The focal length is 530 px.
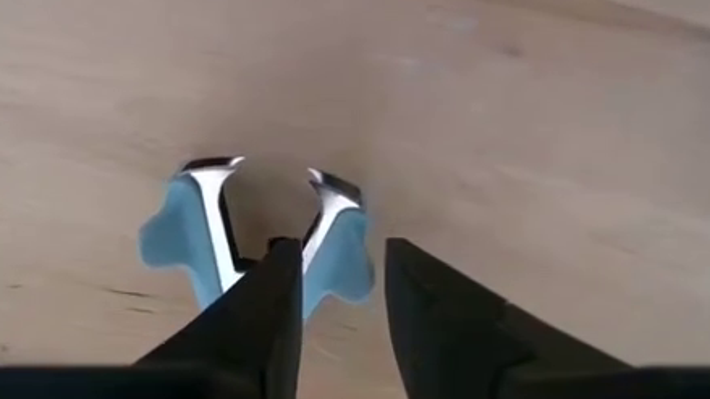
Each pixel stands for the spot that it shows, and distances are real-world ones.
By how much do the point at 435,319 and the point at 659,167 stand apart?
10.1 cm

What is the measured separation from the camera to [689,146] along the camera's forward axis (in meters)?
0.146

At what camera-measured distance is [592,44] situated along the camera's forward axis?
14.0cm

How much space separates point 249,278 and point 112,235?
0.078 m

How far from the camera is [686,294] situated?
155 mm

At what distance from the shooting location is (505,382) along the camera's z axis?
61 millimetres

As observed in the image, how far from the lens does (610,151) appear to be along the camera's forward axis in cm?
14.6

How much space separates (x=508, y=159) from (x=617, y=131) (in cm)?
2.9

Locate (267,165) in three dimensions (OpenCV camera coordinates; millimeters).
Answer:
(-24, -9, 141)

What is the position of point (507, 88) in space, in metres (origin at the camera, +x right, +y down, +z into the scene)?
(0.039, -0.029, 0.140)

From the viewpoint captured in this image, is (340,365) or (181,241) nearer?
(181,241)

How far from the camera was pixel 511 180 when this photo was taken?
0.145m

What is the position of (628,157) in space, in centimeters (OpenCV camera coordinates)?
(7.2, -1.1, 14.6)

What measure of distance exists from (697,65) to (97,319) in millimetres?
177

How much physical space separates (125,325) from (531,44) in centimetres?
13.6

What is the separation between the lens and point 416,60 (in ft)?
0.451

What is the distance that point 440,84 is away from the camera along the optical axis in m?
0.139

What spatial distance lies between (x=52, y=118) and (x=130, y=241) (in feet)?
0.131

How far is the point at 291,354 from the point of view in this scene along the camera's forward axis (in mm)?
86

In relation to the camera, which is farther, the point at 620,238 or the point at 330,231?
the point at 620,238
